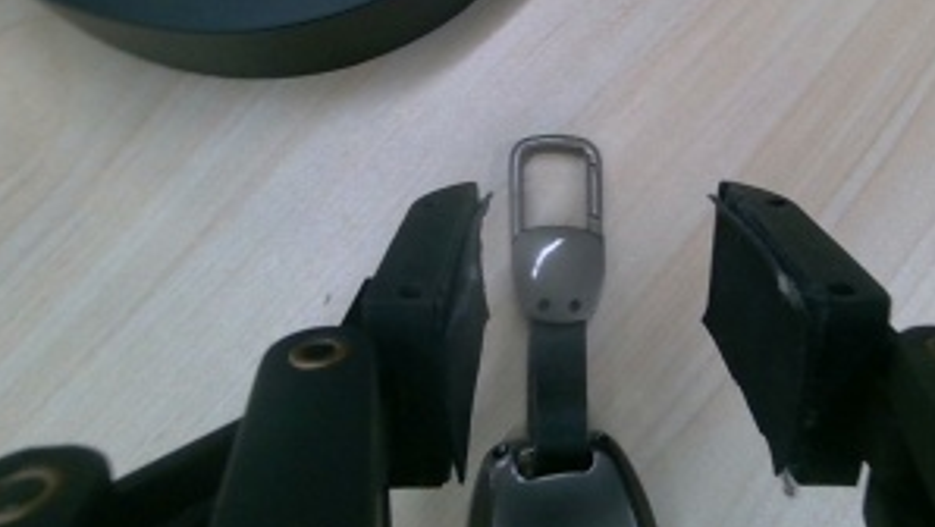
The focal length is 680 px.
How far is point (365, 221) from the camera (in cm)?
15.5
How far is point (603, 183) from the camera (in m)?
0.161
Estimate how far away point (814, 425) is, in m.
0.076
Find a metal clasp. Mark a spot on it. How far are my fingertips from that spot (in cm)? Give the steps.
Where the fingertips would meet: at (595, 233), depth ≈ 11.2 cm
Metal clasp: at (560, 252), depth ≈ 14.8 cm
Ahead = object depth − fingertip depth = 14.8 − 11.2 = 3.6 cm
Right of the fingertips ≈ -0.4 cm
Down from the fingertips ≈ 0.6 cm
Straight-line distance = √(ahead² + right² + down²) = √(3.6² + (-0.4)² + 0.6²) = 3.7 cm
